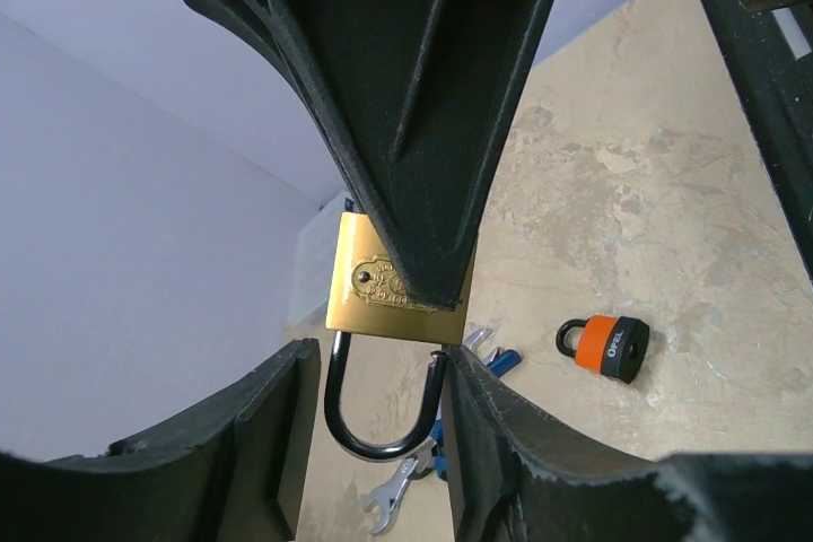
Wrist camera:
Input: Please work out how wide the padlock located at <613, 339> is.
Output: 0.041 meters
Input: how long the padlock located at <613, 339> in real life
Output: 0.070 meters
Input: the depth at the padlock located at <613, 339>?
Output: 0.345 meters
